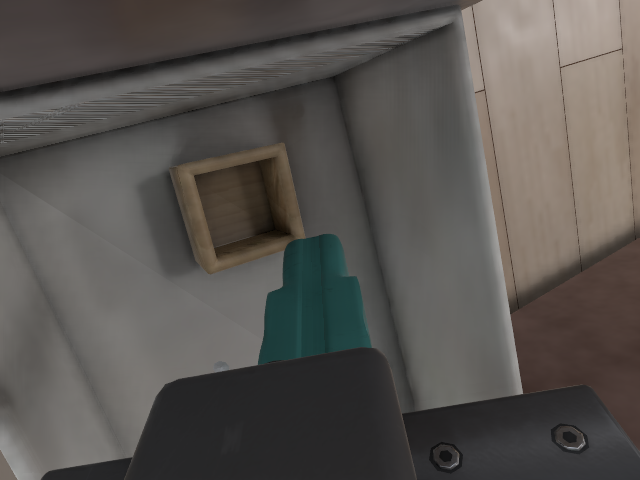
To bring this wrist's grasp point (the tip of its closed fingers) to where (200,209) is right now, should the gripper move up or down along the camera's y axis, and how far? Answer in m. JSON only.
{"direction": "up", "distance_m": 0.032}

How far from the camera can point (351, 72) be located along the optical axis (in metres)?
0.36

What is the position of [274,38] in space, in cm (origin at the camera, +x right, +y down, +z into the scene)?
(-2.2, -9.7, 20.3)

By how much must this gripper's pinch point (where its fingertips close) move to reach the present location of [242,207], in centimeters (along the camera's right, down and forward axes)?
(-6.4, -3.8, 19.5)

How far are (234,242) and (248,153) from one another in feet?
0.27

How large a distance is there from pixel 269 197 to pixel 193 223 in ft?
0.26

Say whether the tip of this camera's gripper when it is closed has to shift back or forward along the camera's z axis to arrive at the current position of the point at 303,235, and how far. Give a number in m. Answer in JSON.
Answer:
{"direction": "forward", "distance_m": 0.174}

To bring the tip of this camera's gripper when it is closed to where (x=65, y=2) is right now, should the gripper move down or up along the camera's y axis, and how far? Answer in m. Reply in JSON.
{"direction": "up", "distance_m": 0.067}

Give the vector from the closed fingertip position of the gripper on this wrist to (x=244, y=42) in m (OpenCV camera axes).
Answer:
(-0.034, -0.101, 0.036)

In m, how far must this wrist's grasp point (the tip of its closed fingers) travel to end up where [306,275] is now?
0.03

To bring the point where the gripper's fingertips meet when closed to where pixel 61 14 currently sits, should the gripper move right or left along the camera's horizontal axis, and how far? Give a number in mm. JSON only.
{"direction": "left", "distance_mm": 65}

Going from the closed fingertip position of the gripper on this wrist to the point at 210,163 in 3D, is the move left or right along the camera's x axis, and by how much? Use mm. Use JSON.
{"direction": "left", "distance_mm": 75}

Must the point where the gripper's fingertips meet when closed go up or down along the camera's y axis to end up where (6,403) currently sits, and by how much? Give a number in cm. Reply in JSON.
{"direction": "down", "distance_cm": 5.8}

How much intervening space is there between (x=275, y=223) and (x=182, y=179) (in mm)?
97

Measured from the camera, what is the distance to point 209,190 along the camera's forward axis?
339 millimetres

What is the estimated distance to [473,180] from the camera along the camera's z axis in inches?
10.98

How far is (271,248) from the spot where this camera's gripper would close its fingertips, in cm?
16.7

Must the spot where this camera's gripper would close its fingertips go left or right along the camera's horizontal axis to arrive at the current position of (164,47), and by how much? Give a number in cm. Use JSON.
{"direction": "left", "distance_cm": 6.0}

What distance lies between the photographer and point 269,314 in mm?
116

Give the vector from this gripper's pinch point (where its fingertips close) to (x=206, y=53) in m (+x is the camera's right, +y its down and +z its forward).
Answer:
(-0.051, -0.095, 0.034)
